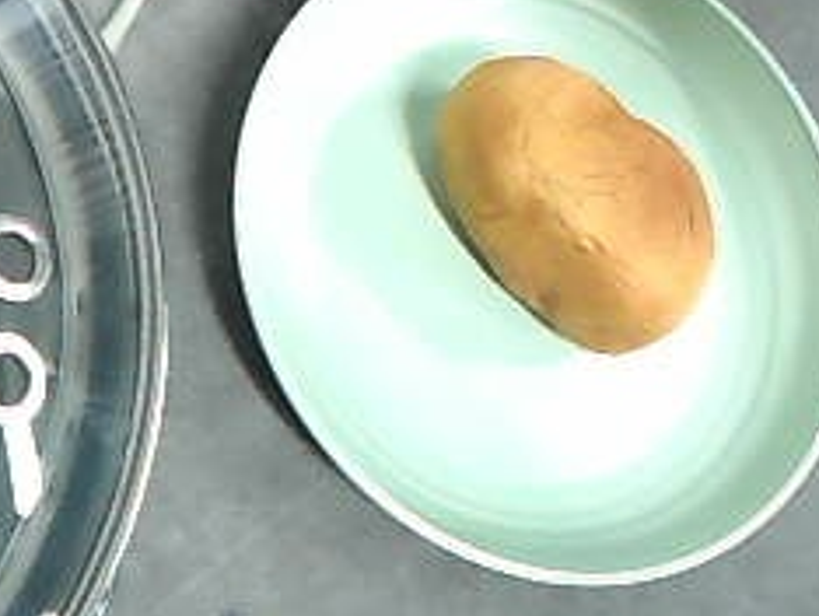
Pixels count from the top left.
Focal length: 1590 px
Operator: Am I right that the potato @ 575,197 is wider than 100 millimetres?
Robot: no
Operator: The length of the potato @ 575,197 is what, in mm? Digits only.
Robot: 95
Operator: What's the distance to the potato @ 575,197 from the camera position, in mm? Digits only.
Robot: 453
Operator: How far does the green plate @ 544,460 lie from the point of view of this shot, in mm? Digits only.
Robot: 477
